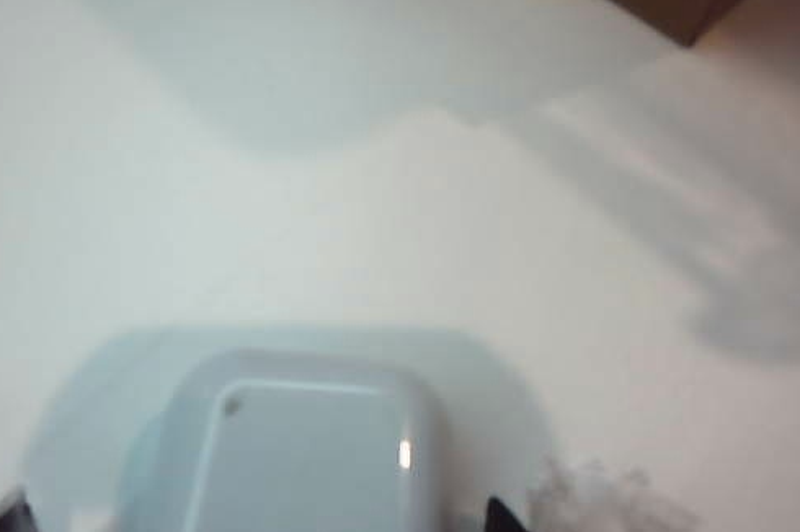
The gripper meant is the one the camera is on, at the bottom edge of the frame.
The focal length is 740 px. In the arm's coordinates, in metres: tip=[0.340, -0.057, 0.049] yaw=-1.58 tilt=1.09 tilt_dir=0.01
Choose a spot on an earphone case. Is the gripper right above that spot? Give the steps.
Earphone case: at (293, 498)
Spot straight below the gripper: (259, 529)
Gap right in the picture ≈ 0.005 m
Gap up in the picture ≈ 0.004 m
Picture right, in the arm's axes = (cos(yaw), sin(yaw)) = (cos(-1.58), sin(-1.58)) = (-0.009, -1.000)
Picture up, in the arm's axes = (-sin(yaw), cos(yaw)) = (1.000, -0.009)
Move = gap right × picture right + gap up × picture up = 0.005 × (-0.009, -1.000) + 0.004 × (1.000, -0.009) = (0.004, -0.005) m
New position = tip + move = (0.340, -0.057) + (0.004, -0.005) = (0.344, -0.062) m
Distance to move = √(0.004² + (-0.005)²) = 0.006 m
Lined up (within 0.02 m)? 0.006 < 0.02, so yes
